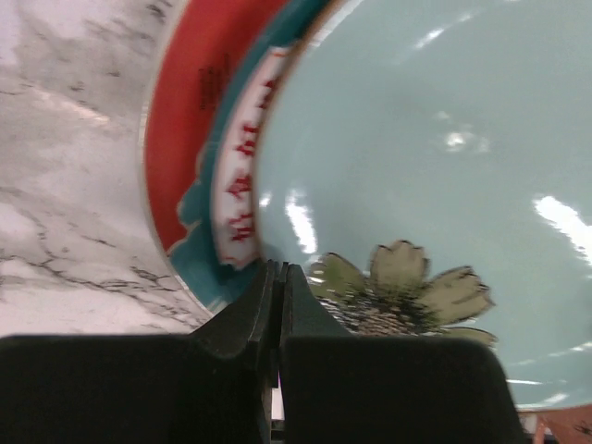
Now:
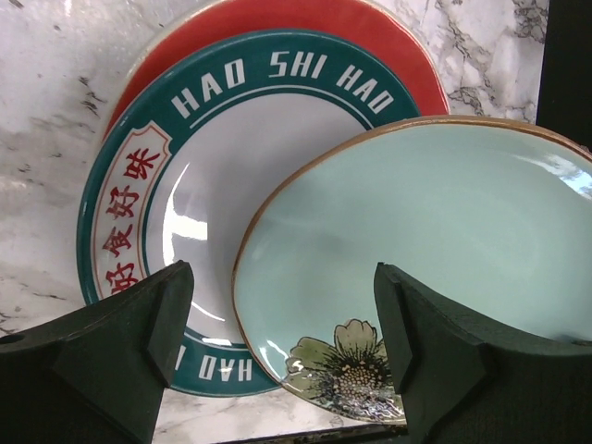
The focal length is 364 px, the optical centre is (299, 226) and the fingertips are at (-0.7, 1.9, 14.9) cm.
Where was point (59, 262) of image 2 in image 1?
[110, 204]
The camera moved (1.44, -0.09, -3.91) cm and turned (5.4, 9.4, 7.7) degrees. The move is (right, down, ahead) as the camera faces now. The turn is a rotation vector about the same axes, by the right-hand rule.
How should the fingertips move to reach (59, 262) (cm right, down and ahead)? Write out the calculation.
Same point in image 1: (110, 204)
Lens distortion: small
Corrected for the turn = (110, 204) rotated by (-5.4, -9.4, -7.7) degrees = (27, 270)
Parallax in x = 27 − 59 = -32 px
Pixels from centre = 27 − 299 = -272 px
Depth = (focal length × move right − pixels from centre × move ahead) ÷ parallax = (364 × 1.44 − (-272) × (-3.91)) ÷ (-32) = (524.16 − 1063.52) ÷ (-32) = -539.36 ÷ (-32) = 16.9 cm
Right of the camera = (x − centre x) × depth ÷ focal length = (59 − 299) × 16.9 ÷ 364 = -11.1 cm
Down from the camera = (y − centre y) × depth ÷ focal length = (262 − 226) × 16.9 ÷ 364 = 1.7 cm
Offset = (right, down, depth) − fingertips = (-11.1, 1.7, 16.9) − (-0.7, 1.9, 14.9) = (-10.4, -0.2, 2.0) cm
Between the fingers? no
